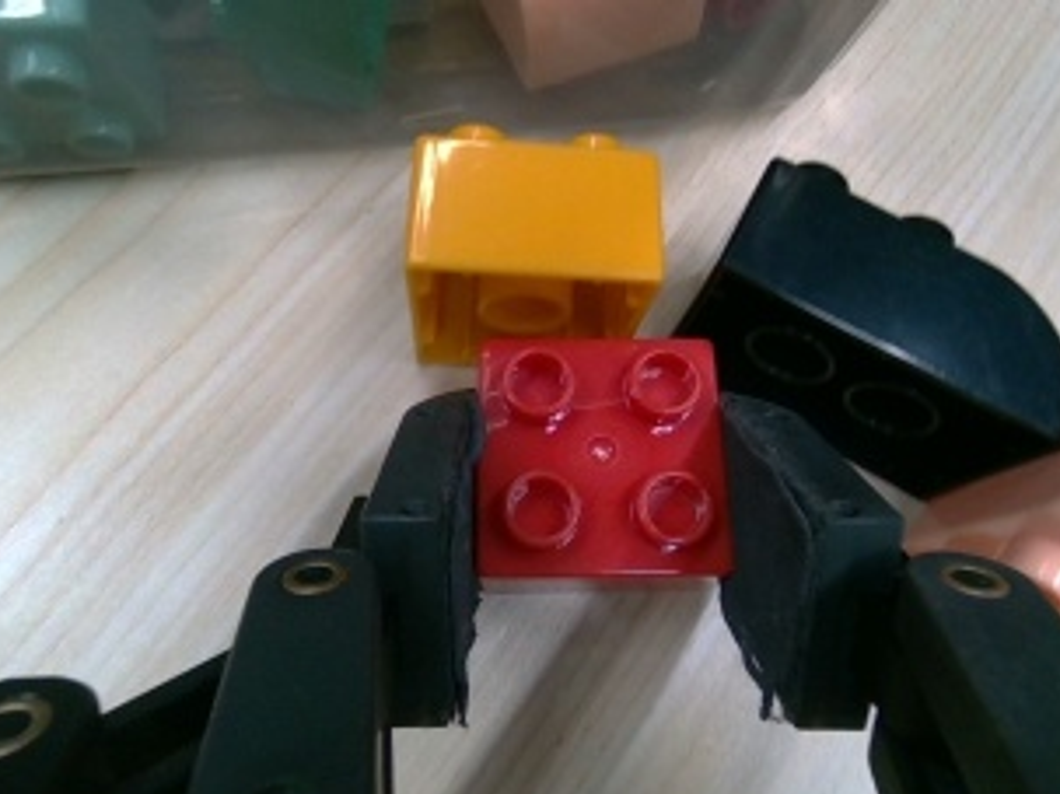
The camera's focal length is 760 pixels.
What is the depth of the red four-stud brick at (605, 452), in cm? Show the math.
True span ≈ 2.7 cm
Edge pixels: (605, 341), (605, 578)
Apparent span = 578 − 341 = 237 px
Distance = focal length × true span ÷ apparent span = 760 × 2.7 ÷ 237 = 8.7 cm
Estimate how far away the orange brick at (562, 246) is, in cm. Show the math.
True span ≈ 3.2 cm
Edge pixels: (407, 246), (662, 246)
Apparent span = 662 − 407 = 255 px
Distance = focal length × true span ÷ apparent span = 760 × 3.2 ÷ 255 = 9.5 cm
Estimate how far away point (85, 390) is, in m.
0.115
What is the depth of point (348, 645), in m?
0.060
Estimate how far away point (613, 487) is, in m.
0.085
